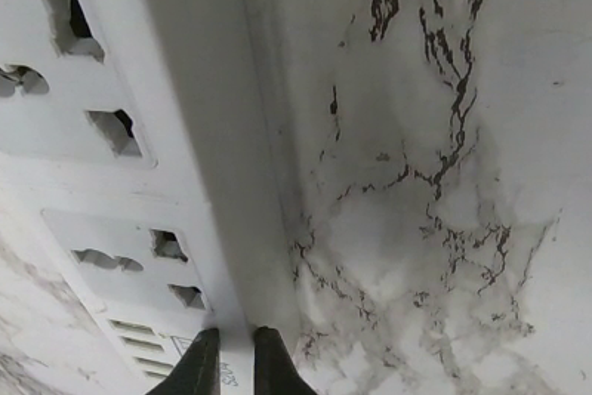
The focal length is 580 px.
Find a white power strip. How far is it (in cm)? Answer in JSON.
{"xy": [77, 30], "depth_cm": 8.4}
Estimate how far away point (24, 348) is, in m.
0.300
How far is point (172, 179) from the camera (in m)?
0.102
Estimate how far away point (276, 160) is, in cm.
13.5
